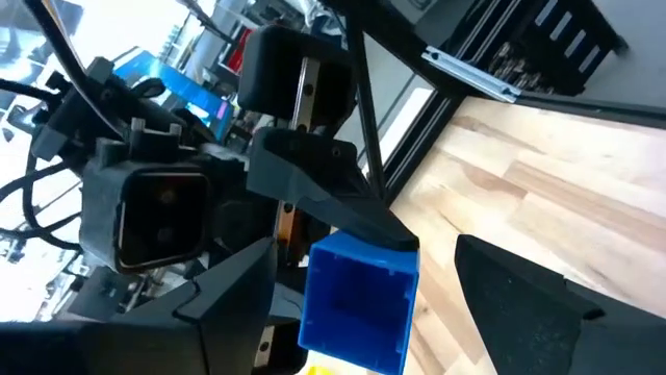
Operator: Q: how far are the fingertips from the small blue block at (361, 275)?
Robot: Approx. 1.3 centimetres
